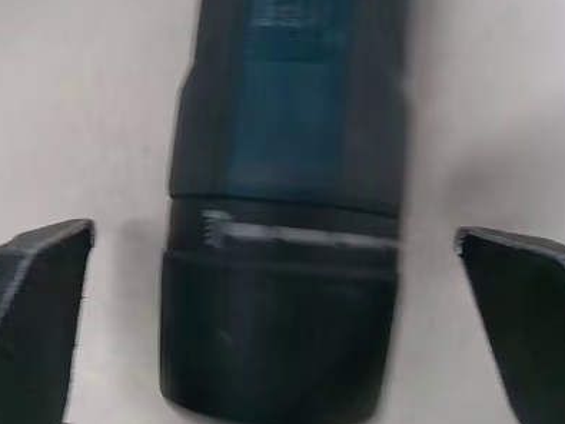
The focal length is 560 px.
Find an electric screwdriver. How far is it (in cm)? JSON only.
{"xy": [289, 168], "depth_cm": 8.2}
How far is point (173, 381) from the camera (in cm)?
9.1
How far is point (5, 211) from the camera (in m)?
0.12
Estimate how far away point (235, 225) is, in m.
0.08
